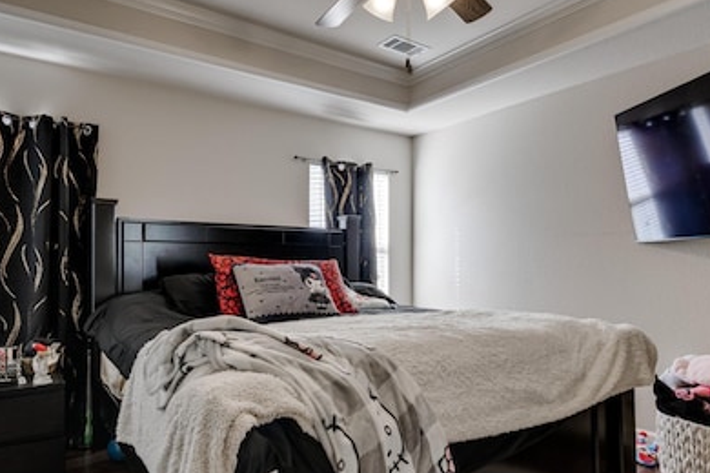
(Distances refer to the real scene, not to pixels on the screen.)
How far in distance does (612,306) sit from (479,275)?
1113 millimetres

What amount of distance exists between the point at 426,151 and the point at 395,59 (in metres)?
1.22

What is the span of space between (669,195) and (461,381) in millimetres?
1988

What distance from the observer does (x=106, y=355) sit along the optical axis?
2.41 metres

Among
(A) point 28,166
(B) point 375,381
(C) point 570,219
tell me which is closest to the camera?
(B) point 375,381

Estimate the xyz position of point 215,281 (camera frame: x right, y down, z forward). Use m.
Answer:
(-0.80, 0.26, 2.90)

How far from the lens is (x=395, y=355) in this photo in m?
1.64

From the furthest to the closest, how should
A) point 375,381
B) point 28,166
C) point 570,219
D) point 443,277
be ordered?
point 443,277 > point 570,219 > point 28,166 > point 375,381

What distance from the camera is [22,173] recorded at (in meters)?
2.97

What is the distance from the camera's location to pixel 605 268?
3466mm

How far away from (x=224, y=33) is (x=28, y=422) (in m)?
2.45

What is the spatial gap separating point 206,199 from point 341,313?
1.51 meters

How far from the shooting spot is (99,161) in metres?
3.31

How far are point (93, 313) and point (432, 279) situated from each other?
2.93 metres

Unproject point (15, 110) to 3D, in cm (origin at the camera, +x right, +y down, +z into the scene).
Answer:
(-204, -75, 306)

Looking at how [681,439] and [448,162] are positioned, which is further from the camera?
[448,162]

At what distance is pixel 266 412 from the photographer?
45.8 inches

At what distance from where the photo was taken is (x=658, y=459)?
281 centimetres

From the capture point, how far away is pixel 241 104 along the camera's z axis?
3.94m

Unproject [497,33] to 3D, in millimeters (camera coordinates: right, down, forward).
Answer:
(918, -1301, 3420)

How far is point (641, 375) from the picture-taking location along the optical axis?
2190 mm

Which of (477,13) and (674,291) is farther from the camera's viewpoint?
(674,291)

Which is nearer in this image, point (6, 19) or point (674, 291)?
point (6, 19)
